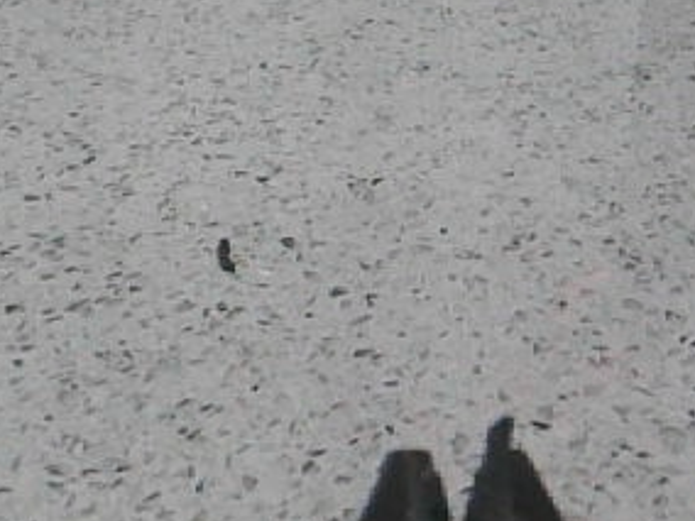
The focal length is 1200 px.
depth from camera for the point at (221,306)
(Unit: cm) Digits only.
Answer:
21
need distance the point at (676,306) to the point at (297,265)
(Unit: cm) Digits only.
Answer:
7
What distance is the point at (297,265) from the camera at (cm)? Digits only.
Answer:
22
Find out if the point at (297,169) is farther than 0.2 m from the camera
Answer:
Yep
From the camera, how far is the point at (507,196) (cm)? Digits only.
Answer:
24
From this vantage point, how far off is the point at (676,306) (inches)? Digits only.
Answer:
8
